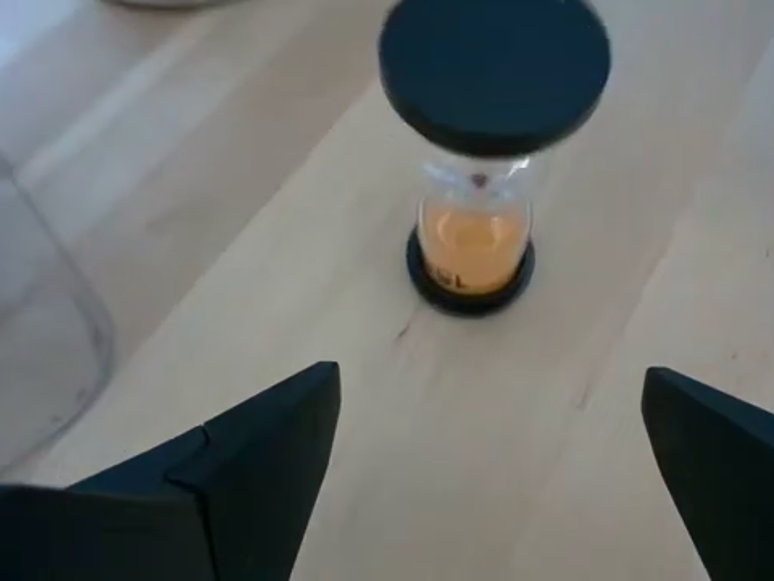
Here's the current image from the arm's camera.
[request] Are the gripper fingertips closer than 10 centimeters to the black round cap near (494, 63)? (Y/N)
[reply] Y
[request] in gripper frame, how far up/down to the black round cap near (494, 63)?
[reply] 6.3 centimeters up
